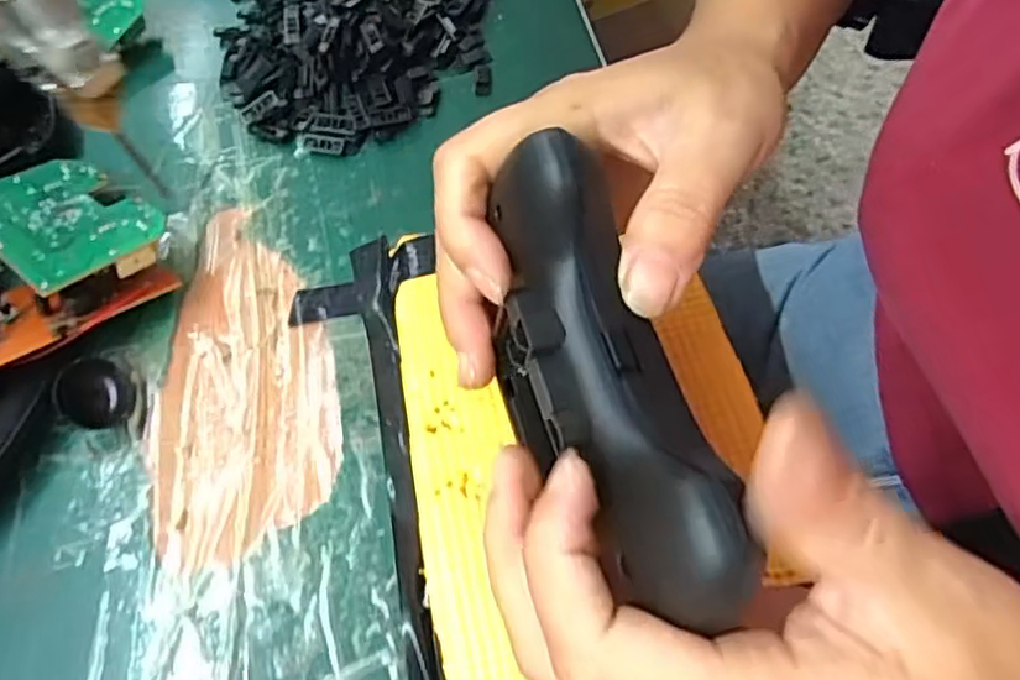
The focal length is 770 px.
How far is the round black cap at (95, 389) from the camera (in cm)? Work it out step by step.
Edges: (53, 393), (138, 393)
True span ~ 3.2 cm
Span in pixels = 138 - 53 = 85 px
Depth = focal length * true span / span in pixels = 770 * 3.2 / 85 = 29.0 cm
